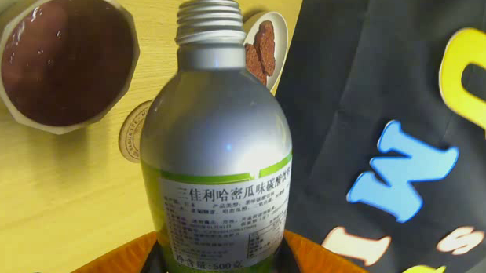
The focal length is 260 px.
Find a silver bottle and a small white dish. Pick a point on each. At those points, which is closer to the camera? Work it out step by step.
Silver bottle: at (219, 154), depth: about 8.1 cm
Small white dish: at (281, 37), depth: about 51.6 cm
Depths: 8.1 < 51.6
Closer: silver bottle
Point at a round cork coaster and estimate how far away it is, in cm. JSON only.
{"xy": [133, 132], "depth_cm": 32.7}
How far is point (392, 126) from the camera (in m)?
0.636
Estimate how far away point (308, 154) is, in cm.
78.6
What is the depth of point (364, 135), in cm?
68.4
